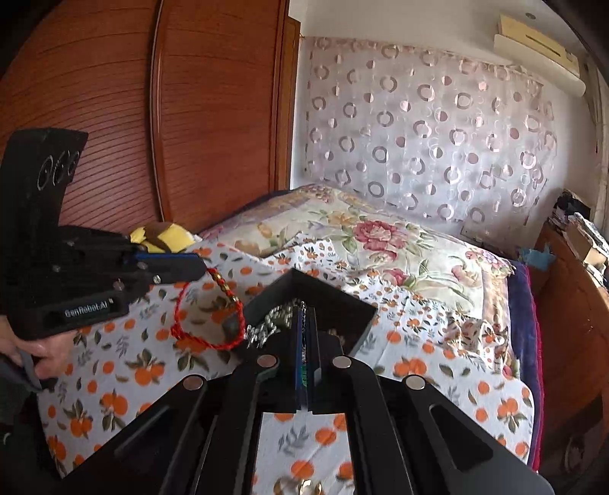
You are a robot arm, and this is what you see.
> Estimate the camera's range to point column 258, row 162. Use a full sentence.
Measured from the camera, point column 258, row 162 is 1.21 metres away.
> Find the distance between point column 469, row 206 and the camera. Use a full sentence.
The camera is separated from point column 469, row 206 by 1.56 metres.
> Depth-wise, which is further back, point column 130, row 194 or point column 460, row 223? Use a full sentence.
Of point column 130, row 194 and point column 460, row 223, the more remote from the camera is point column 460, row 223.
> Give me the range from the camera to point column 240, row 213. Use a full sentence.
Along the camera's viewing axis, point column 240, row 213 is 1.05 metres out.
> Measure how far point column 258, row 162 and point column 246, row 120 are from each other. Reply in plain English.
Straight-line distance, point column 258, row 162 to point column 246, row 120: 0.26 metres.
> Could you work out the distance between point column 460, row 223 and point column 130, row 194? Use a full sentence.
Point column 460, row 223 and point column 130, row 194 sit about 2.23 metres from each other.
